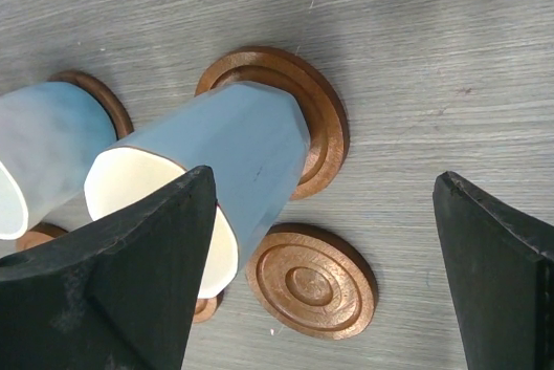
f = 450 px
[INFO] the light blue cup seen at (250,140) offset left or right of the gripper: 3.6 centimetres to the left
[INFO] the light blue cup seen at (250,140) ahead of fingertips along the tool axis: 5.2 centimetres
